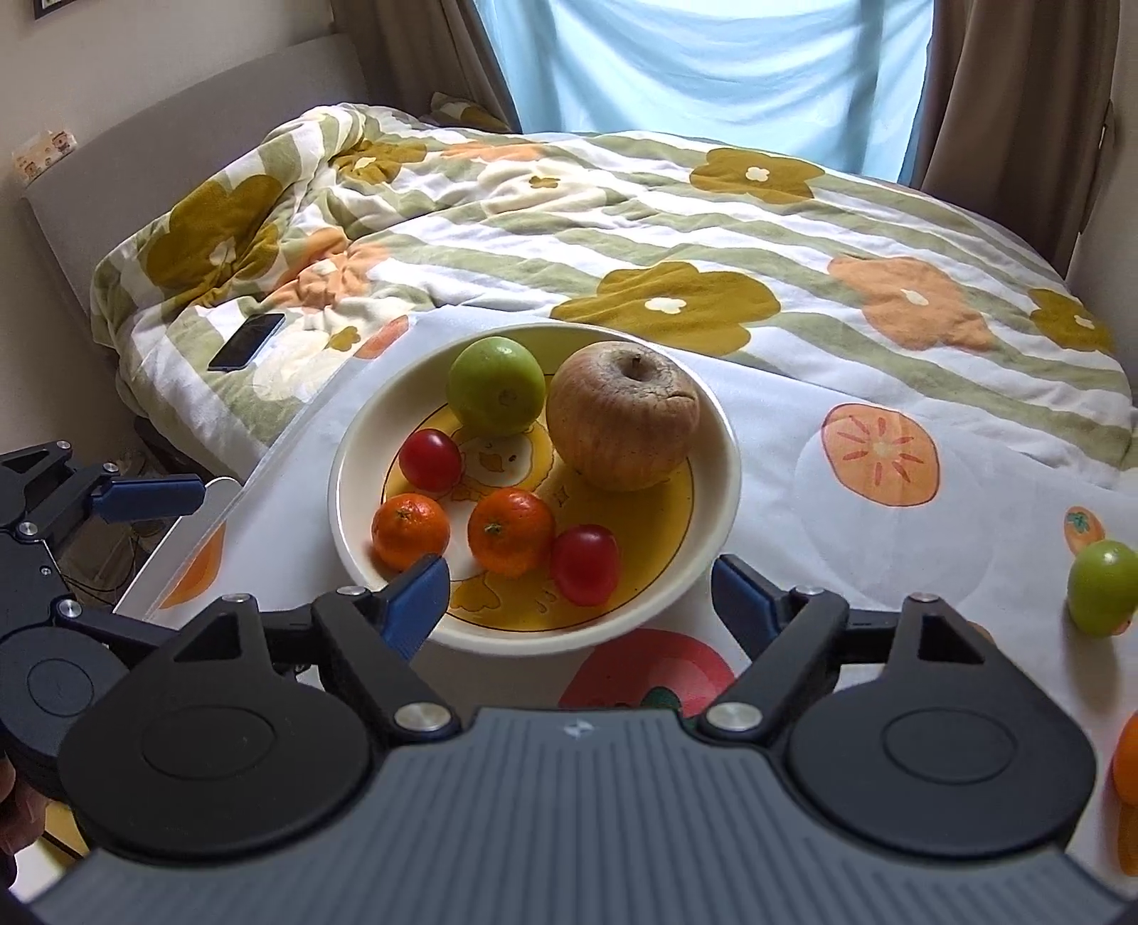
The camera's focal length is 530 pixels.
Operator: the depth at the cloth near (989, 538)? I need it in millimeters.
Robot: about 232 mm
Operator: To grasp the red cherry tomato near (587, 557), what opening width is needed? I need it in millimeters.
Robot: about 30 mm
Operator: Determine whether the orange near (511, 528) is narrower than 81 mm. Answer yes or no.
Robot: yes
